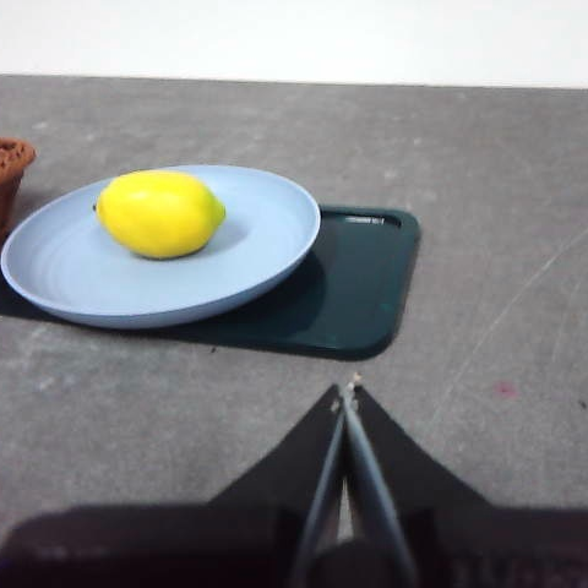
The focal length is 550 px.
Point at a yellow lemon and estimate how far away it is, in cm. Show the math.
Pixel: (159, 213)
Edges: (97, 214), (224, 214)
Size in pixels = 224 - 97 = 127 px
Physical size ~ 7.8 cm
Depth = focal length * physical size / size in pixels = 550 * 7.8 / 127 = 33.8 cm
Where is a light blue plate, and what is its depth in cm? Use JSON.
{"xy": [61, 262], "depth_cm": 36.3}
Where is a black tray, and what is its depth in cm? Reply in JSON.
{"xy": [337, 309], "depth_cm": 33.0}
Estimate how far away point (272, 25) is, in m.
0.705
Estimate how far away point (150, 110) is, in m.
0.656
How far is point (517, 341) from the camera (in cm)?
30.9
